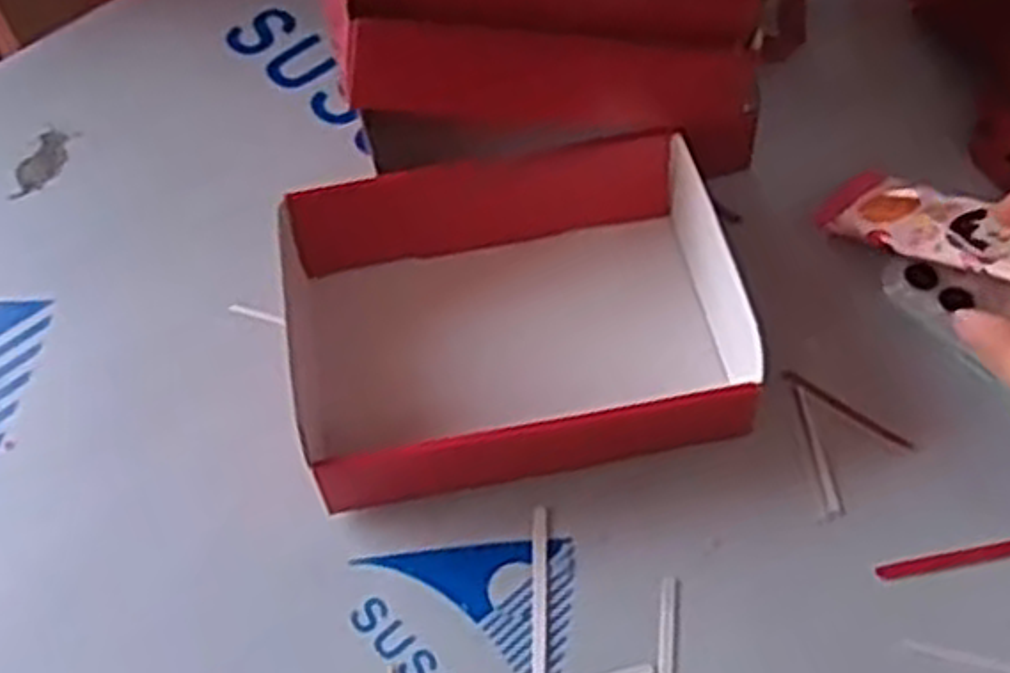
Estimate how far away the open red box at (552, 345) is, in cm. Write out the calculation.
Endpoints: (286, 361), (743, 277)
Actual size: about 19.2 cm
Size in pixels = sqrt((743 - 286)^2 + (361 - 277)^2) = 465 px
Focal length: about 1190 px
Depth = focal length * actual size / size in pixels = 1190 * 19.2 / 465 = 49.1 cm
